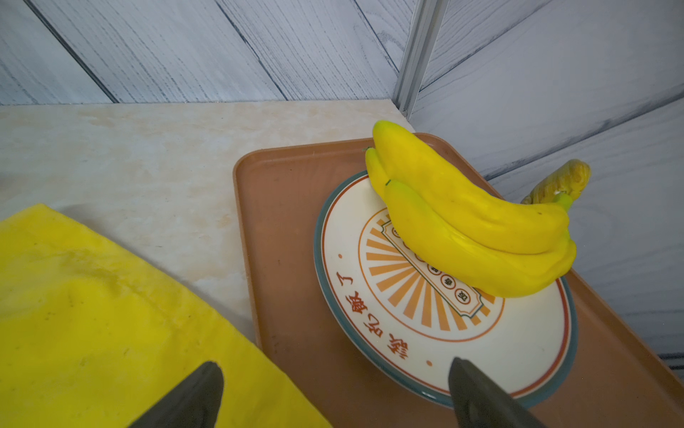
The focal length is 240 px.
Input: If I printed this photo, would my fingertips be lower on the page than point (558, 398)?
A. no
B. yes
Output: A
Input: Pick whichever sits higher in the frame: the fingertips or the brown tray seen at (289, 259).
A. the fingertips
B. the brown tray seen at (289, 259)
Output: B
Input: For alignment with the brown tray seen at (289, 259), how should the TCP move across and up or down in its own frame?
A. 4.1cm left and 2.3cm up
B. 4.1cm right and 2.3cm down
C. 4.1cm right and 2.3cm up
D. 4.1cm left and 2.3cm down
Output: D
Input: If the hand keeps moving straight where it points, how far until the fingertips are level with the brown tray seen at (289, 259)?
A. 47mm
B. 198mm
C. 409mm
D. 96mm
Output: D
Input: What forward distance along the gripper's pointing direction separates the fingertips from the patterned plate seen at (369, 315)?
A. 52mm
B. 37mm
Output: A
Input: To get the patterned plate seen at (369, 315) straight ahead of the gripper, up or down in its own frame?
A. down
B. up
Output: A
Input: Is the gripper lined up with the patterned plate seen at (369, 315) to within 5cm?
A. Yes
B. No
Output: A
